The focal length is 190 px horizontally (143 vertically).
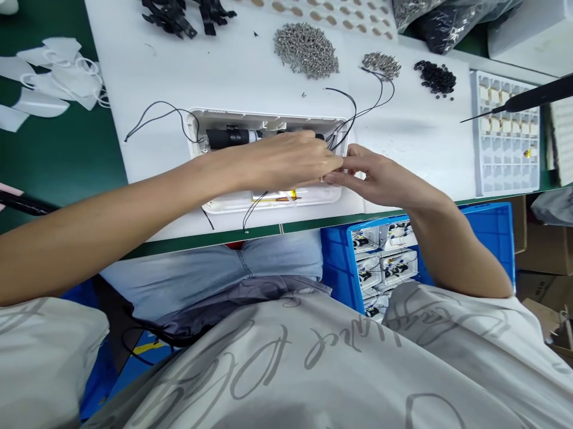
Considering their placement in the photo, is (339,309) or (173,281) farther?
(173,281)

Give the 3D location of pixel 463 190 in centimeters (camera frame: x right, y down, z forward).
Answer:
(37.9, -6.9, 42.0)

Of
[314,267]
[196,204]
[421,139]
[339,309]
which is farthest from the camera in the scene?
[314,267]

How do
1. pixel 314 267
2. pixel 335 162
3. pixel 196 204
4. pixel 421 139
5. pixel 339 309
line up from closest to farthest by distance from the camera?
pixel 196 204 → pixel 335 162 → pixel 339 309 → pixel 421 139 → pixel 314 267

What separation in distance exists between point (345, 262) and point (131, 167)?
1.803ft

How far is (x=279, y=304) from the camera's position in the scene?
29.6 cm

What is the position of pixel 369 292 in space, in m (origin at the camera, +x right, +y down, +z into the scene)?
(0.304, 0.384, 0.714)

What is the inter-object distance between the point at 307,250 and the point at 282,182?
37.8 cm

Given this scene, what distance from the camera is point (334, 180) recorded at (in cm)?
23.9

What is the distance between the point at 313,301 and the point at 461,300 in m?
0.191

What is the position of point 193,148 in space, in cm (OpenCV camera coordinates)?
(-9.1, -8.6, 17.7)

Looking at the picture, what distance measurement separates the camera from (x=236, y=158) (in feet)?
0.544

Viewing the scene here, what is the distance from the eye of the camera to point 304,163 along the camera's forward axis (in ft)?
0.568

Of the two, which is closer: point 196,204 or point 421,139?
point 196,204

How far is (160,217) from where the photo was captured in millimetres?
152

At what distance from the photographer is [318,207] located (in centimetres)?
27.2

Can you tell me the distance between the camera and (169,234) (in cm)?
21.0

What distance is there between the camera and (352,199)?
29.7 cm

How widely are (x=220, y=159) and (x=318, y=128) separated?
0.155m

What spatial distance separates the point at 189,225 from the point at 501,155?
28.88 inches

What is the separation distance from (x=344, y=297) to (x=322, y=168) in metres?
0.604

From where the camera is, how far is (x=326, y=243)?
626 mm

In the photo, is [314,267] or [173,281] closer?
[173,281]
